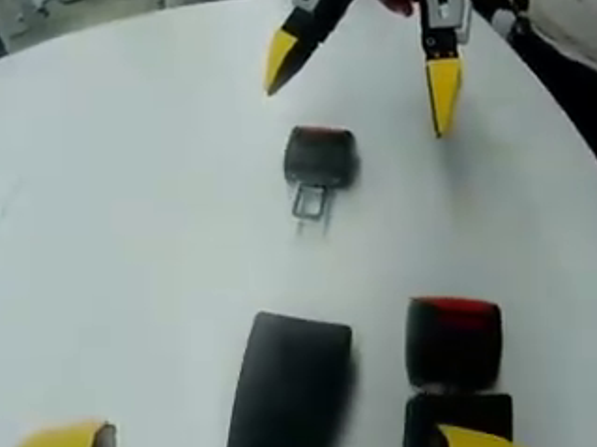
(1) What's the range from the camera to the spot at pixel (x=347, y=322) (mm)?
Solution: 218
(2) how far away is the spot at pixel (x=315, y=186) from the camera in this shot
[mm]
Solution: 286
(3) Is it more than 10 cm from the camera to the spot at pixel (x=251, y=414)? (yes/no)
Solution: Yes
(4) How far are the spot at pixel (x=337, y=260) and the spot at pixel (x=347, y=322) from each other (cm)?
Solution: 4.3
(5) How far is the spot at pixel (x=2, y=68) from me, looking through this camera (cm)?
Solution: 53.7
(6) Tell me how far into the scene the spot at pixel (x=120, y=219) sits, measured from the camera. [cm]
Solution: 27.3
